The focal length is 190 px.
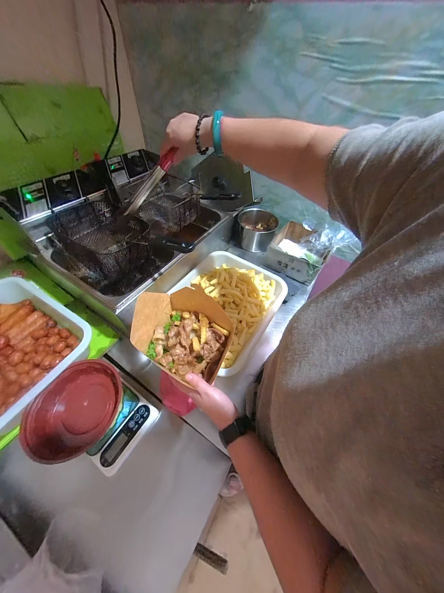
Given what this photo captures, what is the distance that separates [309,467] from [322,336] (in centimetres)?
12.3

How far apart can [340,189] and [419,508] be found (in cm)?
30.1

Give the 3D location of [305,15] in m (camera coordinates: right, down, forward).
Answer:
(0.206, -0.696, 0.466)

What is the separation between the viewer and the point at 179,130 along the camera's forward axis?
0.385 meters

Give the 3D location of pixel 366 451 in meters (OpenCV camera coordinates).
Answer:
(0.107, 0.114, 0.138)

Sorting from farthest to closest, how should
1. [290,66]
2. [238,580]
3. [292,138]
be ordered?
[238,580] → [290,66] → [292,138]

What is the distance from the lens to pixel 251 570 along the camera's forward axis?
0.838 meters

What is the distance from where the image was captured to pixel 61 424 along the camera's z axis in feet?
1.261

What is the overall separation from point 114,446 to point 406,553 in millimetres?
464

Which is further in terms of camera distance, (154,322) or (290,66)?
(290,66)

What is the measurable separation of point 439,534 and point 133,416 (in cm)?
47.5

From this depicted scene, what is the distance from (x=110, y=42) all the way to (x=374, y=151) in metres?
0.988

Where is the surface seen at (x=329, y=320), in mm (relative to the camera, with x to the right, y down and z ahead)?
(126, 28, 220)

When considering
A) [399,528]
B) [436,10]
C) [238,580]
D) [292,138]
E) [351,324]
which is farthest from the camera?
[238,580]

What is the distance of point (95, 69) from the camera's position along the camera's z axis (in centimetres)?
71.6

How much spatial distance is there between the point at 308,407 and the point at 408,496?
76 millimetres

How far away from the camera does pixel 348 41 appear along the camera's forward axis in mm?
435

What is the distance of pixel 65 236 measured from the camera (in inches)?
21.63

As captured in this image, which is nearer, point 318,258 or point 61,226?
point 61,226

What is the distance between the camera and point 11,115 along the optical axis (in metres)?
0.520

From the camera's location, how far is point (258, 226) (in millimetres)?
902

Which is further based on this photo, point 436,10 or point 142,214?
point 142,214

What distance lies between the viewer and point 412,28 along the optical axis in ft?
1.279
